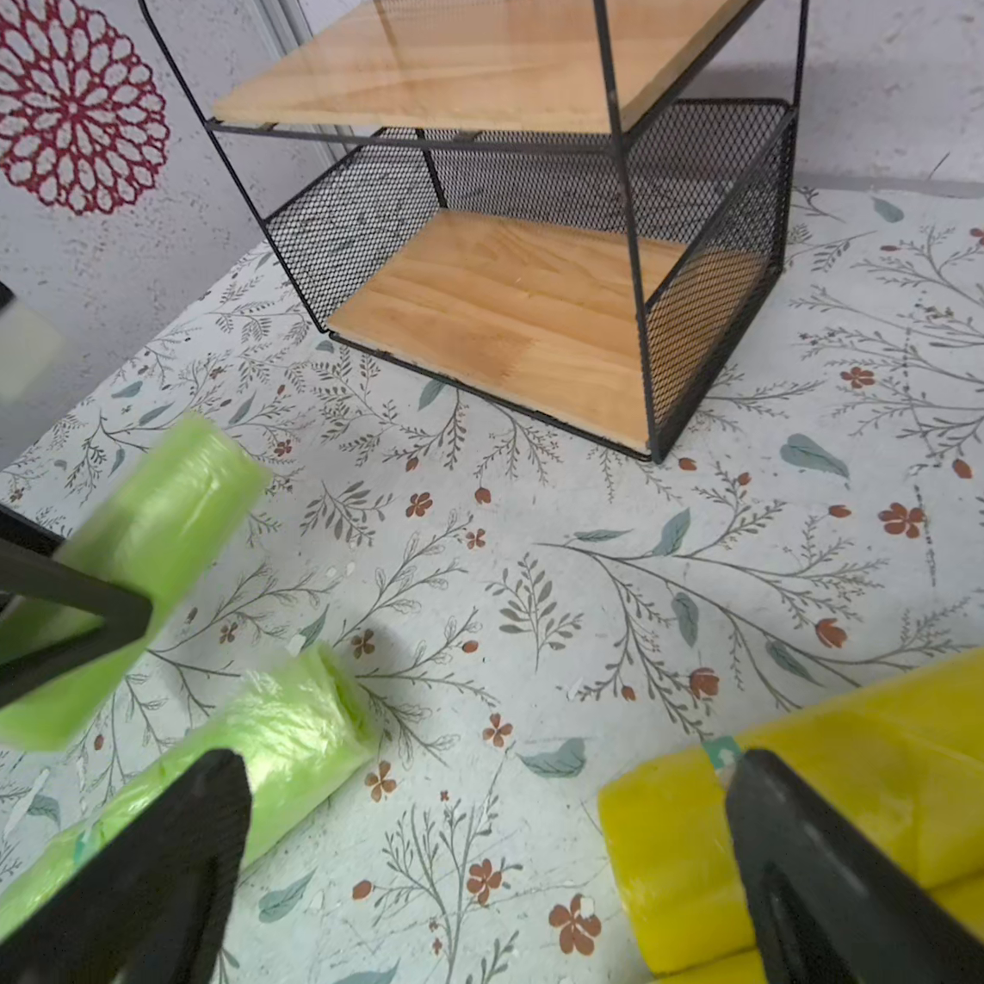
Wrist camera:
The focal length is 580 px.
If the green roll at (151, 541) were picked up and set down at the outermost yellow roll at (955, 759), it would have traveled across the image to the right.
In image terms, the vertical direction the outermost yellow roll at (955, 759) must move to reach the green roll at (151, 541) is up.
